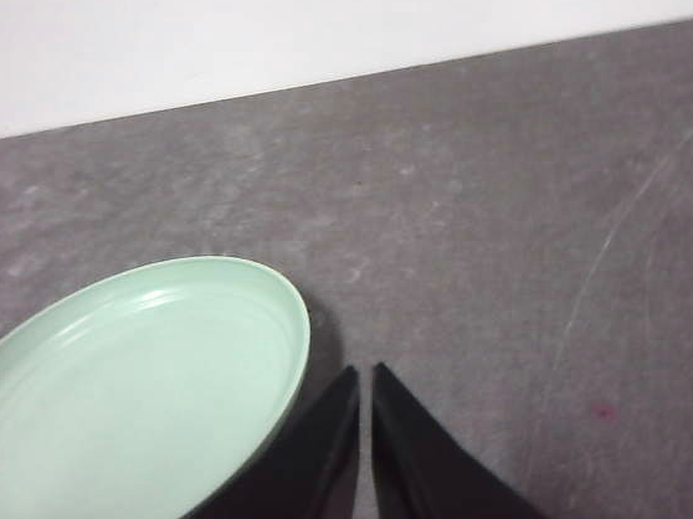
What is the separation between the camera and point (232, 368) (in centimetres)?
31.1

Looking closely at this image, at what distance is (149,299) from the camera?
1.245ft

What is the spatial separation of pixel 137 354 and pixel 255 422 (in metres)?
0.11

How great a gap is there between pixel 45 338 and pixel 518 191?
0.33 meters

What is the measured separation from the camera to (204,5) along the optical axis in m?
0.66

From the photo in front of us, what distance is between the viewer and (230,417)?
28.2cm

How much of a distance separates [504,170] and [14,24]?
0.63 meters

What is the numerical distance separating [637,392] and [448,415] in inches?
3.26

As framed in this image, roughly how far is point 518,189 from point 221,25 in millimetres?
452

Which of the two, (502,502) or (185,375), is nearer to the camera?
(502,502)

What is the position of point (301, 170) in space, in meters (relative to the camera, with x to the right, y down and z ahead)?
(-0.041, -0.081, 0.510)

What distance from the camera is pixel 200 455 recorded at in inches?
10.57

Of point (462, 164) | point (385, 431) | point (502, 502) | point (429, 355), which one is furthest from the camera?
point (462, 164)

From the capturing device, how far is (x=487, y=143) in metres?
0.47

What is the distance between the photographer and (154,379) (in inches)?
12.69

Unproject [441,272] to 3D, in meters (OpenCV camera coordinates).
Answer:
(0.059, 0.008, 0.343)

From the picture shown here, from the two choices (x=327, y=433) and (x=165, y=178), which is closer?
(x=327, y=433)

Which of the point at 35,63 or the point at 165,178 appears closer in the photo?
the point at 165,178

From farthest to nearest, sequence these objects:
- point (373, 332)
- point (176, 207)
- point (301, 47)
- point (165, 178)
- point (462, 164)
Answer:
point (301, 47) → point (165, 178) → point (176, 207) → point (462, 164) → point (373, 332)

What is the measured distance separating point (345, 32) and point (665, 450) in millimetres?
582

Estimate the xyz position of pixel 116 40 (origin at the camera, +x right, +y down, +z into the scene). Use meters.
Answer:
(-0.283, -0.270, 0.696)

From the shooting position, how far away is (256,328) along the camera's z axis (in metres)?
0.33

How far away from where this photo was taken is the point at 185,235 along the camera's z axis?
1.499ft
